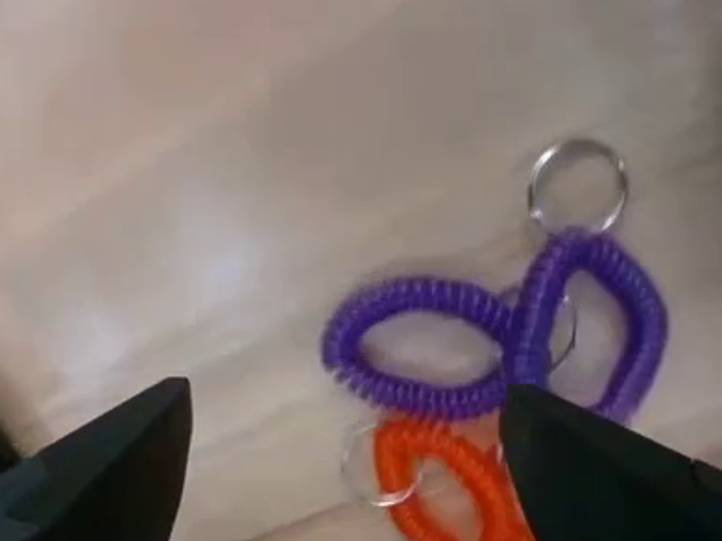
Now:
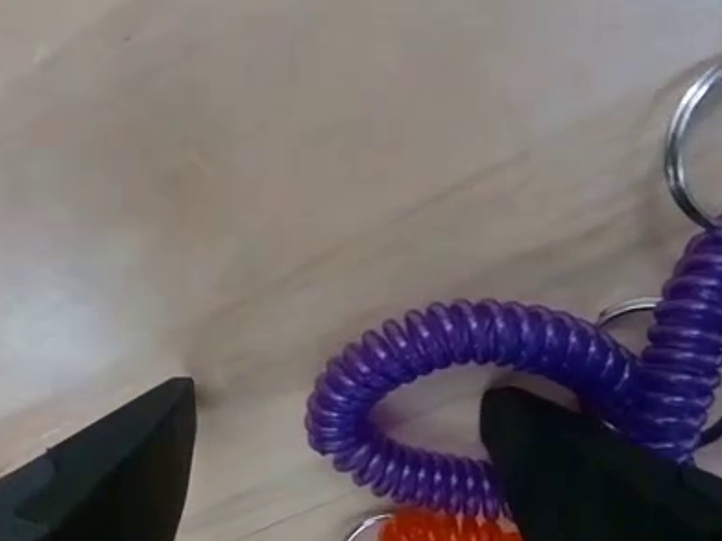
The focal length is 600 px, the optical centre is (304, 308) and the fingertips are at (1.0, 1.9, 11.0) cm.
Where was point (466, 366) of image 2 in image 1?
[416, 310]
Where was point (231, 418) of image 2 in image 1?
[276, 347]
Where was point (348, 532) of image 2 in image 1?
[347, 425]
